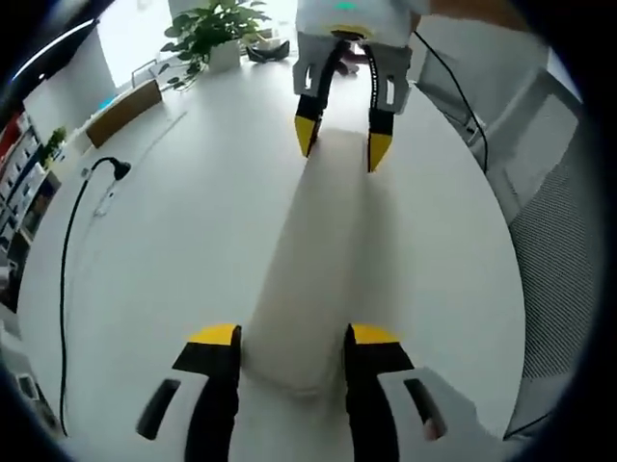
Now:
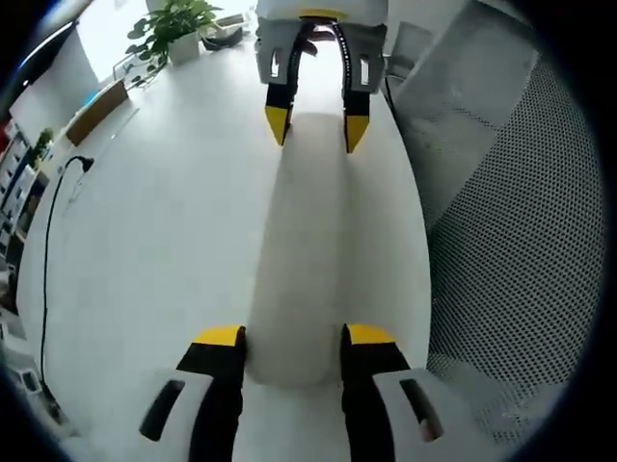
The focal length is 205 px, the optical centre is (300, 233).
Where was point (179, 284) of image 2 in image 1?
hidden
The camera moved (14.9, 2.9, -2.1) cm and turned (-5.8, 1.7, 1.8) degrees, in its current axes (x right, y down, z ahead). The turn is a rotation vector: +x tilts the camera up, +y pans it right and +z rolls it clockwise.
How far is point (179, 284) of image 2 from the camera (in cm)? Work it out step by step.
Match in image 1: hidden, so can't triangulate
Estimated depth ≈ 14.5 cm
